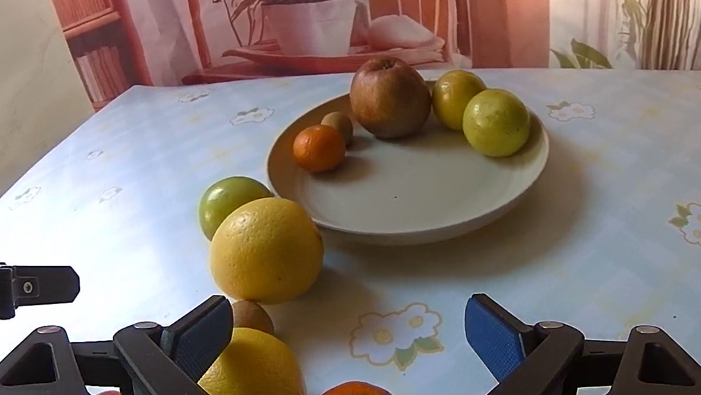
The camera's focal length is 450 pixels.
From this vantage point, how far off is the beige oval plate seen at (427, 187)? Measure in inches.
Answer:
11.4 in.
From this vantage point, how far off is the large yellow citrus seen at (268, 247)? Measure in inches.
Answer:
8.1 in.
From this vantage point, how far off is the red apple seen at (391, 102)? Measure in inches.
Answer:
12.6 in.
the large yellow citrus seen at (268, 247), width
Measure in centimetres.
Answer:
5.8 cm.
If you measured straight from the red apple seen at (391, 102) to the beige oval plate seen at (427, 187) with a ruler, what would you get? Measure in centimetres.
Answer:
7.3 cm.
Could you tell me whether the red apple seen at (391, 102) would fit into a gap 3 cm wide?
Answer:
No.
